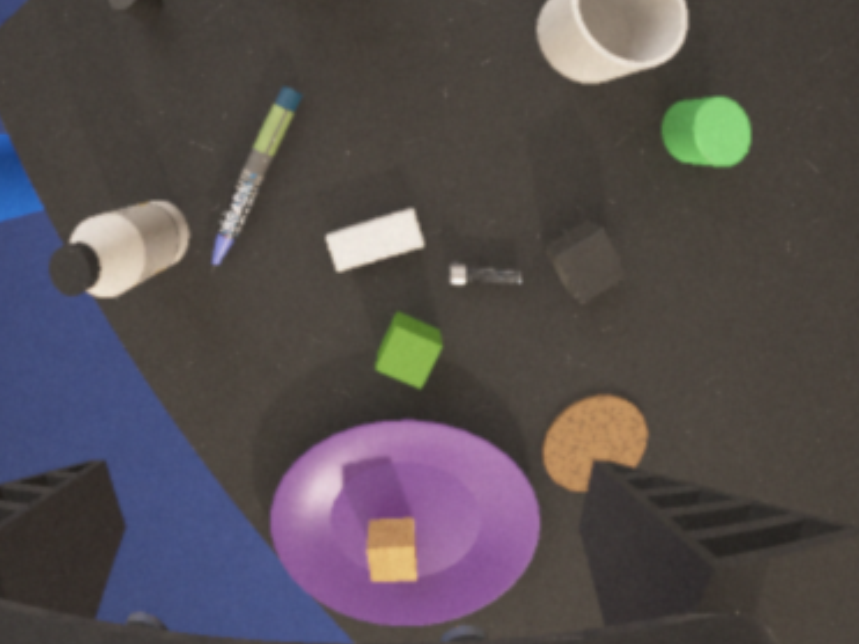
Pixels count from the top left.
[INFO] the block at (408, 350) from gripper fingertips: 27.6 centimetres.
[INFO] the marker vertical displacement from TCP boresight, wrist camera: 5.3 centimetres up.
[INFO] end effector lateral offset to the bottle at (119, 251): 15.2 centimetres to the left.
